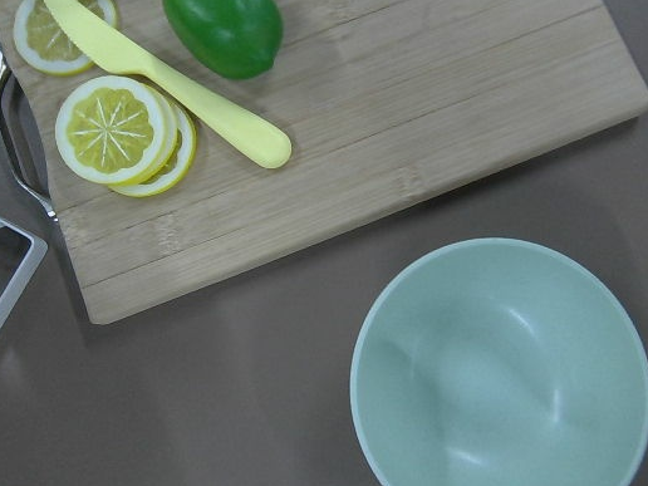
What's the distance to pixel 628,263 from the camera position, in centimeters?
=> Around 31.7 cm.
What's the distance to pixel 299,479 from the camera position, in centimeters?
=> Around 31.0 cm.
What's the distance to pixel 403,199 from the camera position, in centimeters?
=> Around 31.5 cm.
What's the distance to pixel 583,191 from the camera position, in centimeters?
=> Around 32.5 cm.
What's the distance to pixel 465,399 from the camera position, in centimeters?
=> Around 31.2 cm.
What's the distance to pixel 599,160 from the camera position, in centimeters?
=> Around 32.7 cm.
